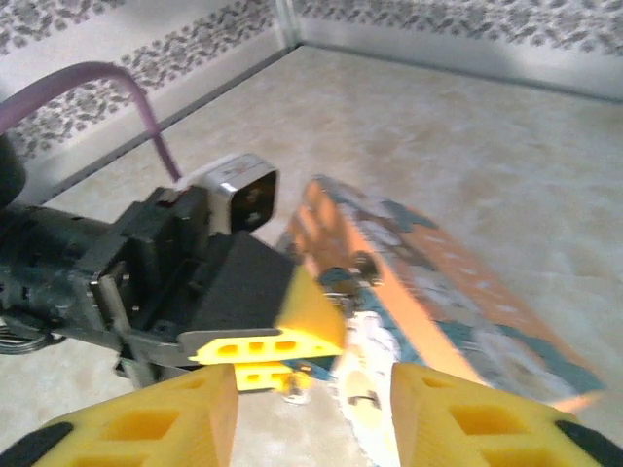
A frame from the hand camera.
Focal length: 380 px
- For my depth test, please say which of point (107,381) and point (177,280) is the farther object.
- It's point (107,381).
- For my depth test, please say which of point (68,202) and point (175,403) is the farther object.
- It's point (68,202).
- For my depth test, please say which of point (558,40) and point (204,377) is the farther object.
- It's point (558,40).
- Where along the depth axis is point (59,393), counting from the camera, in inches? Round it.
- About 13 inches from the camera.
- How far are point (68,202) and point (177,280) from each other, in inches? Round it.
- approx 19 inches
